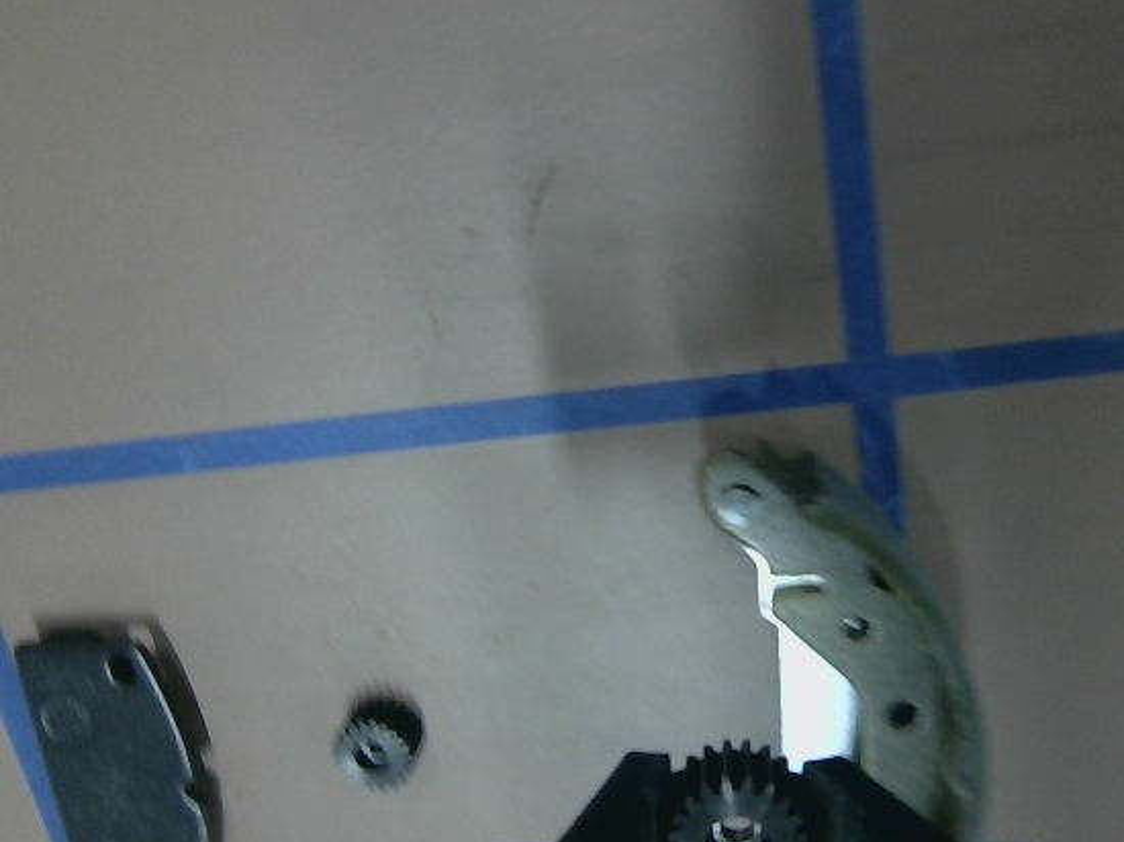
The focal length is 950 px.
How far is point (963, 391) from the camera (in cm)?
21.9
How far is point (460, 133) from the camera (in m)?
0.207
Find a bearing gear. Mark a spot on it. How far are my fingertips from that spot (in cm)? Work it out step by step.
Where the fingertips would meet: at (733, 797), depth ≈ 16.0 cm
Bearing gear: at (738, 832), depth ≈ 13.4 cm
Ahead = object depth - fingertip depth = 13.4 - 16.0 = -2.6 cm
Right of the fingertips ≈ -0.1 cm
Down from the fingertips ≈ -0.4 cm
Total distance = √(ahead² + right² + down²) = √((-2.6)² + (-0.1)² + (-0.4)²) = 2.6 cm
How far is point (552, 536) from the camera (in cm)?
23.6
